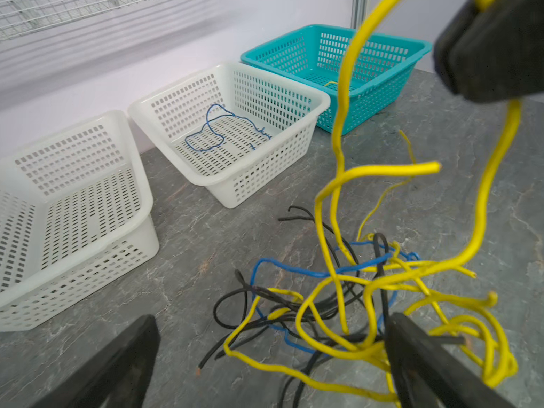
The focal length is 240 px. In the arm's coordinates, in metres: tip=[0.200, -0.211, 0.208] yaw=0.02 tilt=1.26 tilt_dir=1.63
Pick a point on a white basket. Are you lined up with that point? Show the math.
White basket: pixel (282, 105)
Going straight down, the gripper lands at: (293, 401)
Gap right in the image: about 0.023 m, ignoring height (the point only appears left of the landing spot because of the viewpoint)
Gap up in the image: about 0.428 m
Image right, in the arm's axes = (cos(yaw), sin(yaw)) = (cos(0.02), sin(0.02)) = (1.000, 0.020)
Image up, in the arm's axes = (-sin(yaw), cos(yaw)) = (-0.020, 1.000)
Move = gap right * image right + gap up * image up = 0.023 * (1.000, 0.020) + 0.428 * (-0.020, 1.000) = (0.014, 0.428) m
Goal = tip + move = (0.200, -0.211) + (0.014, 0.428) = (0.214, 0.217) m
Distance to move = sqrt(0.014^2 + 0.428^2) = 0.428 m
Lined up (within 0.02 m)? 0.428 >= 0.02, so no
